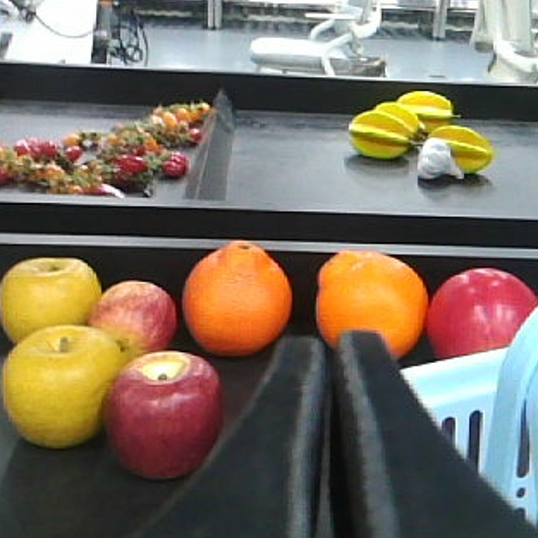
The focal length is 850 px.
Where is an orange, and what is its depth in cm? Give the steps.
Position in the image: (370, 291)
Endpoints: (319, 292), (426, 310)
Apparent size = √((426 − 319)² + (310 − 292)²) = 109 px
True size ≈ 8.8 cm
Distance from the camera = focal length × true size / apparent size = 850 × 8.8 / 109 = 68.6 cm
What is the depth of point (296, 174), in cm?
117.9
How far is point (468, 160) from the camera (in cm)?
120.1
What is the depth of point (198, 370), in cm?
55.9
